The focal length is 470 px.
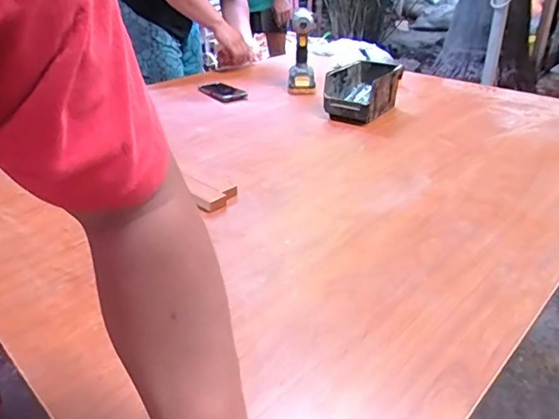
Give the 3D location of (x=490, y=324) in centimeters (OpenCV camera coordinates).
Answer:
(24.7, 13.4, 55.4)

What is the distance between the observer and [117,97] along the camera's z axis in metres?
0.272

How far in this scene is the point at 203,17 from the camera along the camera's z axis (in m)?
1.516

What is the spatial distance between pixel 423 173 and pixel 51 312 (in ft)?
2.190

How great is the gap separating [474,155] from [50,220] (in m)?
0.806

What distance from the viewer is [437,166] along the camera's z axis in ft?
3.018

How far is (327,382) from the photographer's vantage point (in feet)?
1.584

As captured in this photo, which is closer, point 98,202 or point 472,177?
point 98,202

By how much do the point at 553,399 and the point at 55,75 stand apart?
1.391 m

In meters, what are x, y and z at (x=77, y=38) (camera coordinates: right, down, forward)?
(-0.096, -0.081, 0.222)

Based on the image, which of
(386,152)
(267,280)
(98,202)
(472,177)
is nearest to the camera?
(98,202)

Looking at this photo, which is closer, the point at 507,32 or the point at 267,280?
the point at 267,280

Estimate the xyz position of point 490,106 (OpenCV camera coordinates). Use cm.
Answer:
(54.0, -26.5, 119.5)

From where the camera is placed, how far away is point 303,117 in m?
1.220

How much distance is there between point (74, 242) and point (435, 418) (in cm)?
54.1

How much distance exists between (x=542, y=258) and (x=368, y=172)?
34.6cm

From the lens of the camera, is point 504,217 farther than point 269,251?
Yes

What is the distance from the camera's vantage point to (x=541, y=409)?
118.5 centimetres

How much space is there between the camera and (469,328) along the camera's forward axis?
0.551m

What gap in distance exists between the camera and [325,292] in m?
0.600

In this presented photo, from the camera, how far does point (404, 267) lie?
64.7 centimetres

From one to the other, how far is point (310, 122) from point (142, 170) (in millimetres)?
916

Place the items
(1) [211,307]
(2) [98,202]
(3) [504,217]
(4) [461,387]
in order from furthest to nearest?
(3) [504,217]
(4) [461,387]
(1) [211,307]
(2) [98,202]
